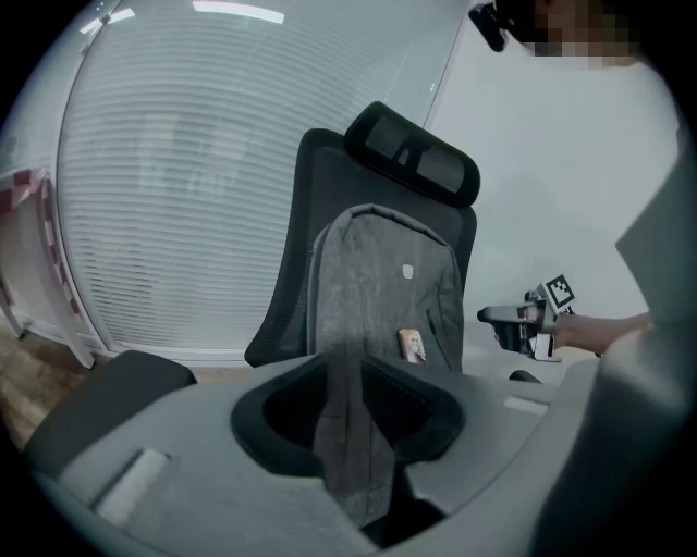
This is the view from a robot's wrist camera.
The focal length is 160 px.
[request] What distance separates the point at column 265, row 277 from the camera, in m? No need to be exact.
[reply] 0.47 m.
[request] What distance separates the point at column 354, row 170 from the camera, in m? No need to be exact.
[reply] 0.33 m.
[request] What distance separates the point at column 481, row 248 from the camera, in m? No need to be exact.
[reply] 0.53 m.
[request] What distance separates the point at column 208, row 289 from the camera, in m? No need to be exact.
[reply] 0.40 m.
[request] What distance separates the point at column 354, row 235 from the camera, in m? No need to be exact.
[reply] 0.21 m.
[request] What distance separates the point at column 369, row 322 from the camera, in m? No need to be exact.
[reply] 0.19 m.
